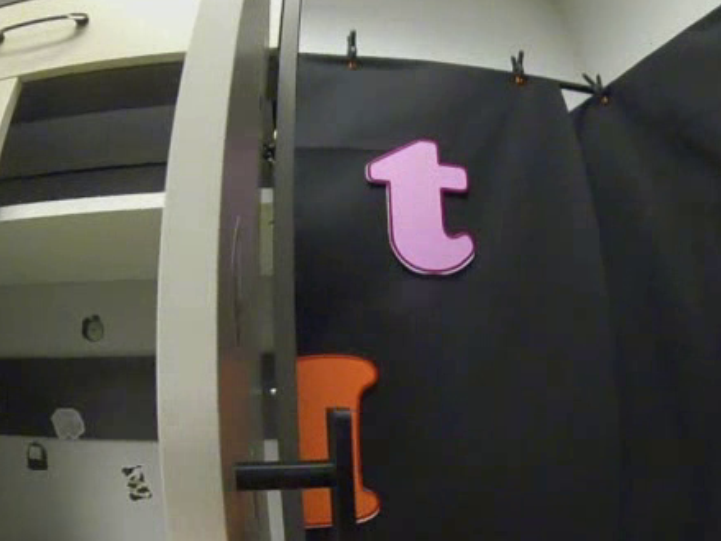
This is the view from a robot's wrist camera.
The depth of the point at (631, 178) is 62.2 cm.
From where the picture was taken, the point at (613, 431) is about 57.8 cm away.
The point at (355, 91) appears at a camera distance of 61.6 cm.
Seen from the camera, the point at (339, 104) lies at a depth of 60.4 cm.
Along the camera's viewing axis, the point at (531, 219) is 63.2 cm out.
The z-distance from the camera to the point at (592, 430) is 57.0 cm.
